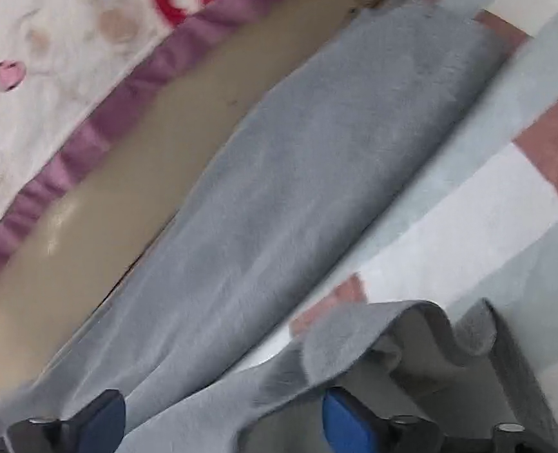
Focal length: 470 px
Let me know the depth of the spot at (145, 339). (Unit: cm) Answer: 48.4 centimetres
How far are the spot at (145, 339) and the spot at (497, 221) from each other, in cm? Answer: 38.3 centimetres
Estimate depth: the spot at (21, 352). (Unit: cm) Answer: 74.5 centimetres
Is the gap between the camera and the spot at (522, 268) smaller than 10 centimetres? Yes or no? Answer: no
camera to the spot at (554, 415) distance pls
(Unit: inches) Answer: 6.3 inches
